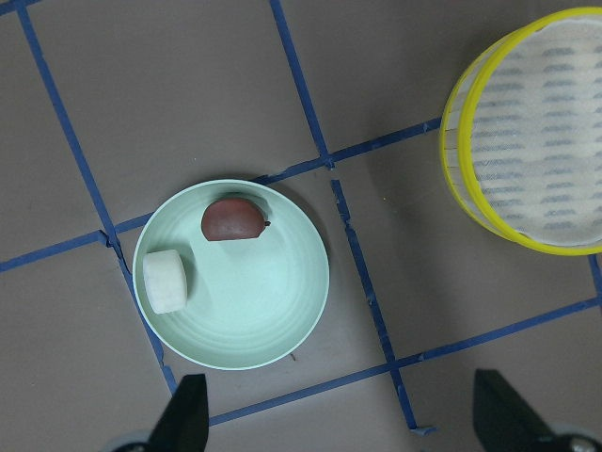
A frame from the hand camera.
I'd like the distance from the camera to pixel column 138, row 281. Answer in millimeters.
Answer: approximately 444 millimetres
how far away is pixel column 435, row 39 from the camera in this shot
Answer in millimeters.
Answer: approximately 436 millimetres
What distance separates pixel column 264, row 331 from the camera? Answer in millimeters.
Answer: approximately 472 millimetres
